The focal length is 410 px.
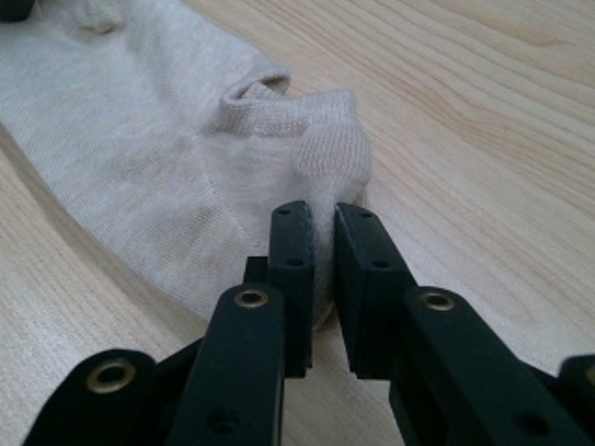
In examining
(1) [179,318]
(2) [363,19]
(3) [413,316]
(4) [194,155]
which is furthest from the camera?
(2) [363,19]

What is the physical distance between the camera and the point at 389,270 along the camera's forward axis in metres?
0.074

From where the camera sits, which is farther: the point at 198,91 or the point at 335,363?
the point at 198,91

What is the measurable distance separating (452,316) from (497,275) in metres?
0.070

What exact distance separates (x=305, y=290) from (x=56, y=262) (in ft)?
0.297

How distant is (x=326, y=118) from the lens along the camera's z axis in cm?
12.6

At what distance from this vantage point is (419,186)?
142mm

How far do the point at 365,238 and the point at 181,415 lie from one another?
0.165 ft

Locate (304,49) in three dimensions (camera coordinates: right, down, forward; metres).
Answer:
(0.003, -0.076, 0.176)

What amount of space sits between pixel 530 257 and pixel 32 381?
5.95 inches

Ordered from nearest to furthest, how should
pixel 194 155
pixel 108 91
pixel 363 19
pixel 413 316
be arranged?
pixel 413 316
pixel 194 155
pixel 108 91
pixel 363 19

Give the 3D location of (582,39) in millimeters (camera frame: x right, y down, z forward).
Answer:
(130, -84, 187)

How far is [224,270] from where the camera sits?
10.1cm

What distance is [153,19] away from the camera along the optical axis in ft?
0.529

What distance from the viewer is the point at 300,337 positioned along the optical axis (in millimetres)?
78

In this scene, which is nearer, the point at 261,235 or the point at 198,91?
the point at 261,235

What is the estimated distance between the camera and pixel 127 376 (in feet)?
0.188

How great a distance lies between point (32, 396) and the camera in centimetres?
10.5

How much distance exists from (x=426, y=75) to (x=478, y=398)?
0.493ft

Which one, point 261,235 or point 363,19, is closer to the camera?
point 261,235

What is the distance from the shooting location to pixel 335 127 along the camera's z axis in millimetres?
122

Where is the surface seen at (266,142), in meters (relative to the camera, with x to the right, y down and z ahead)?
(-0.010, -0.025, 0.126)

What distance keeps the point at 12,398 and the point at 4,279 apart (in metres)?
0.036
